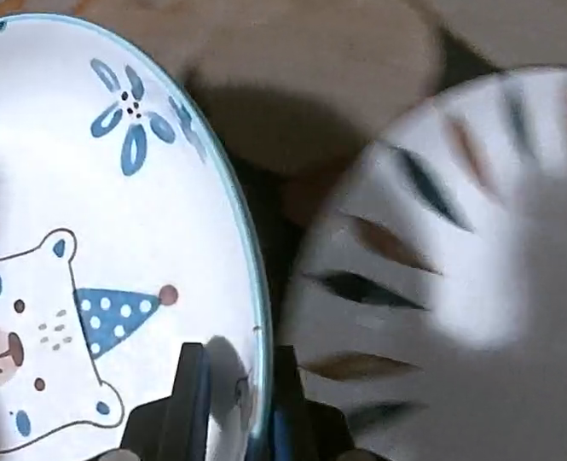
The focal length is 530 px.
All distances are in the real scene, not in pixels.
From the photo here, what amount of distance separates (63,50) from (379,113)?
0.414 ft

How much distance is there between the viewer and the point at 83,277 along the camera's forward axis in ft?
0.456

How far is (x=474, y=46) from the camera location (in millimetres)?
205

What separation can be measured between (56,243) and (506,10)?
0.675 feet

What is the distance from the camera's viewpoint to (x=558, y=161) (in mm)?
175

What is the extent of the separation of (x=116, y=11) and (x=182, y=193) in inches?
7.05

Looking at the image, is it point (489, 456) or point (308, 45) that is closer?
point (489, 456)

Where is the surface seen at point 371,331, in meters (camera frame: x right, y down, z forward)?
(0.030, 0.034, 0.175)

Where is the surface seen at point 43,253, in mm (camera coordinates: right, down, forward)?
(-71, 7, 144)

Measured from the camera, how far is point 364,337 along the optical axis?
0.174 metres

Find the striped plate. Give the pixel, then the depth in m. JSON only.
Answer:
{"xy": [553, 326], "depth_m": 0.170}

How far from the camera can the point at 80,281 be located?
13.9 centimetres

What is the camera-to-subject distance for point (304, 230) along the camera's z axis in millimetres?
203

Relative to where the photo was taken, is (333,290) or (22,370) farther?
(333,290)

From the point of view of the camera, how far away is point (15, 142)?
0.149 m

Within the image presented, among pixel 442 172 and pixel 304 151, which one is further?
pixel 304 151

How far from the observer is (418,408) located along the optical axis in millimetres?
170

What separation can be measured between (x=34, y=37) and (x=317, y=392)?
14.1 centimetres
